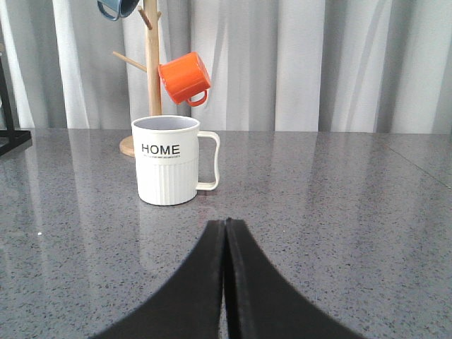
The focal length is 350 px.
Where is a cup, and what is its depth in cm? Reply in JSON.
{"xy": [165, 139], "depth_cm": 39.3}
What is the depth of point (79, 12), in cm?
68.5
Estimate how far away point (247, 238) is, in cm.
9.7
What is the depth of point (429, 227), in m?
0.390
